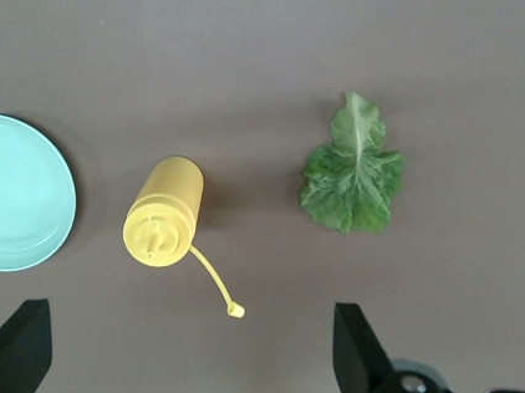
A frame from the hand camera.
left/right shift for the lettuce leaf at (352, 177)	158 mm right
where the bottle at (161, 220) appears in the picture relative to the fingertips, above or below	above
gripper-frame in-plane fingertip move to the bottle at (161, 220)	46 mm left, 40 mm down
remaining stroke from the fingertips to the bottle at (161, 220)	250 mm
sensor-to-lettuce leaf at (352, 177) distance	561 mm
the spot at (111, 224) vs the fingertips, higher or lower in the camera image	higher
